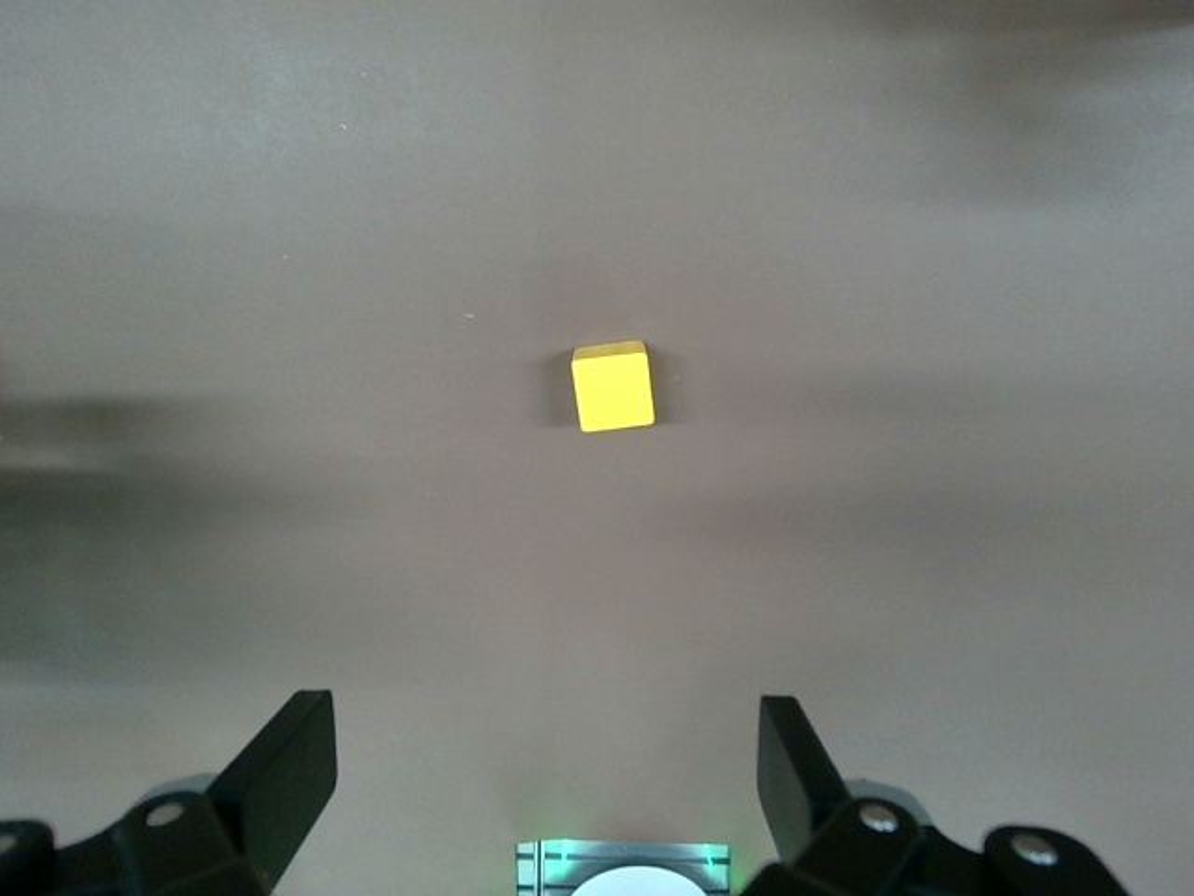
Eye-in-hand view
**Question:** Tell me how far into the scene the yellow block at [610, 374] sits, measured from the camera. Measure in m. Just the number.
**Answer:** 0.469

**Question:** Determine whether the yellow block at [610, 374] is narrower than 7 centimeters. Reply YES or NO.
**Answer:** YES.

